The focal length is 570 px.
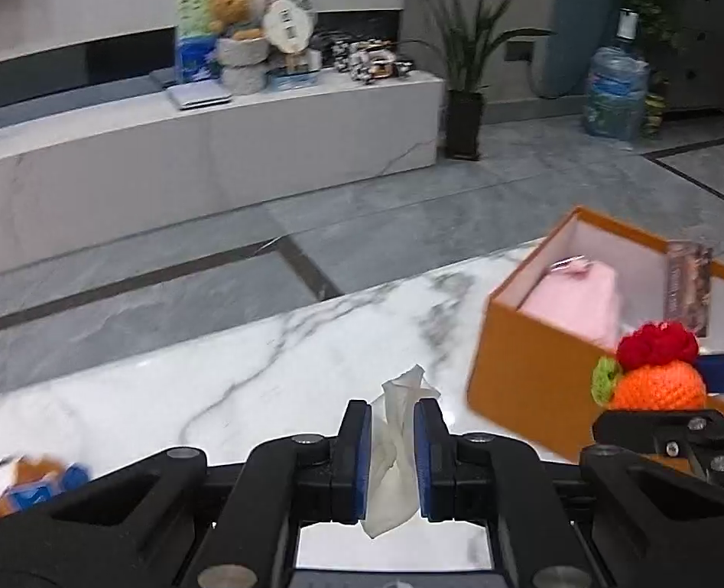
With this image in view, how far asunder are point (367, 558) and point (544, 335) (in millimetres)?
199

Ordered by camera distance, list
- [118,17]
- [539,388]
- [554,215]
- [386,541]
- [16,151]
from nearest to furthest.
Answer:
[386,541]
[539,388]
[16,151]
[118,17]
[554,215]

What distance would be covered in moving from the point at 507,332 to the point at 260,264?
3.346ft

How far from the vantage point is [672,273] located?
449mm

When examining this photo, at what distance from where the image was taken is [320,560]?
1.182 ft

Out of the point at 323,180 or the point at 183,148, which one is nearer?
the point at 183,148

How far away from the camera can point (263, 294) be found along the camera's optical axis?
1.27m

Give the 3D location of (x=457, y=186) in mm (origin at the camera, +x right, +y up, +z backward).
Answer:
(299, 339, -1761)

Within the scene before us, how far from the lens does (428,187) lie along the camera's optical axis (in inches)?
68.34

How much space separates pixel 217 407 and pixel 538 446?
0.881ft

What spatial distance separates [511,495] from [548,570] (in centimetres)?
2.1

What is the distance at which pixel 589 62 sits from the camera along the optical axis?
7.728 feet

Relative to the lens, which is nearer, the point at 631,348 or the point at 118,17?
the point at 631,348

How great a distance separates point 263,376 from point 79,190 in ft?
3.50

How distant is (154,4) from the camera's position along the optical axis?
4.498 ft

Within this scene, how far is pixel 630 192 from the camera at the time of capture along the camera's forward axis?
6.015 feet

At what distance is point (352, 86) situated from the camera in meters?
1.59

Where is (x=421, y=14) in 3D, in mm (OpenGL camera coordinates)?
(197, 969, -1816)

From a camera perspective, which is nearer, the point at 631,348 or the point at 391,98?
the point at 631,348

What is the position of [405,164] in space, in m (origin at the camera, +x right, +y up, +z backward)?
(0.138, 0.416, -1.801)

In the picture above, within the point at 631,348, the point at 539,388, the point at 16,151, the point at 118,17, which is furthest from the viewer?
the point at 118,17

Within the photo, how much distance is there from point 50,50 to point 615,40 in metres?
2.16

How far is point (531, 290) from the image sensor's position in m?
0.50
